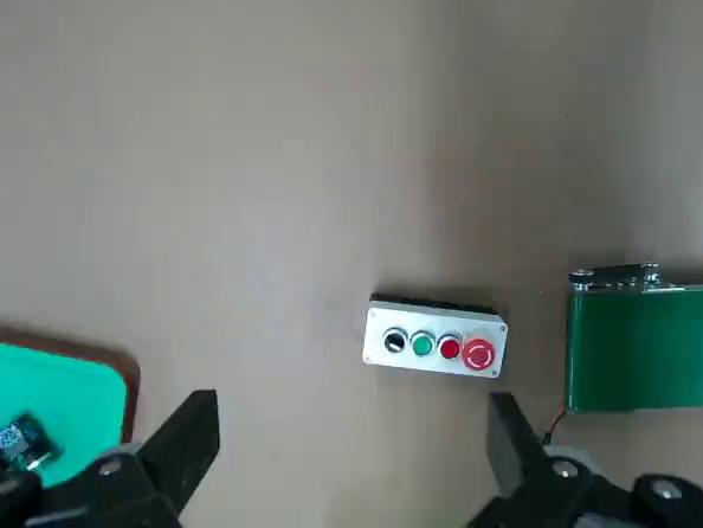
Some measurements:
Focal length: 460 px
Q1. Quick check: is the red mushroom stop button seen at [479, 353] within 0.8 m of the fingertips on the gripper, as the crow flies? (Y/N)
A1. Y

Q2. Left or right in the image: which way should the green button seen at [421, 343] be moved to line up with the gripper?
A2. Left

